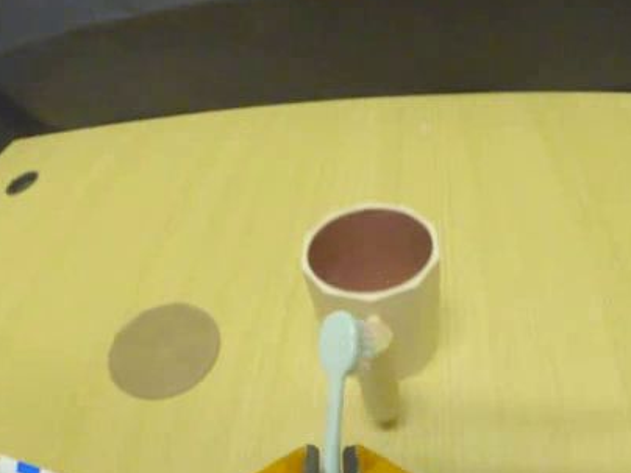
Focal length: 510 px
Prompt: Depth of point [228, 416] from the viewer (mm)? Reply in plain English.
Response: Somewhere near 316 mm.

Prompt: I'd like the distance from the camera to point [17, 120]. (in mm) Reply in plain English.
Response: It's roughly 711 mm from the lens.

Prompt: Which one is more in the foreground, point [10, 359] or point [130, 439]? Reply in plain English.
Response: Point [130, 439] is closest.

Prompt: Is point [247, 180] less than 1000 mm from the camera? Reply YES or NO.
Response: YES

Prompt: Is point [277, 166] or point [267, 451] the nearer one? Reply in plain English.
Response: Point [267, 451], it seems.

